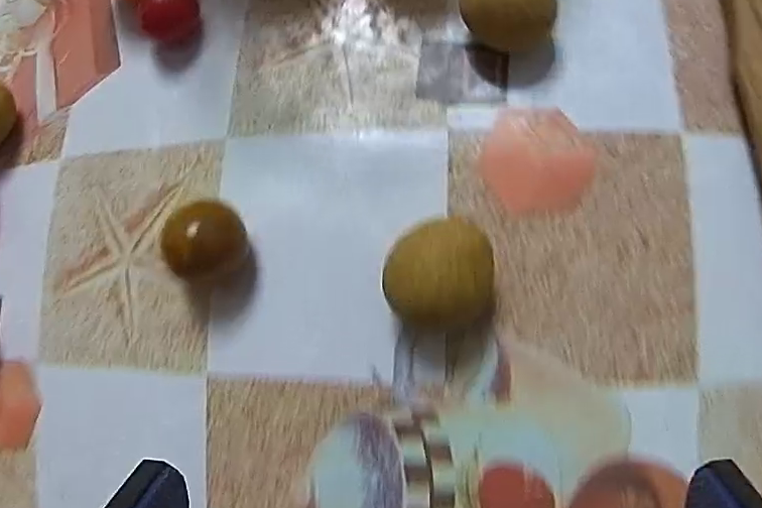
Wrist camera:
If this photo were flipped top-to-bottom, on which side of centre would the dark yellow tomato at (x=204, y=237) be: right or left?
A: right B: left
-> B
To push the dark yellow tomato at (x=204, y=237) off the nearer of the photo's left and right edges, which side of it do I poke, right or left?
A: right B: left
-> A
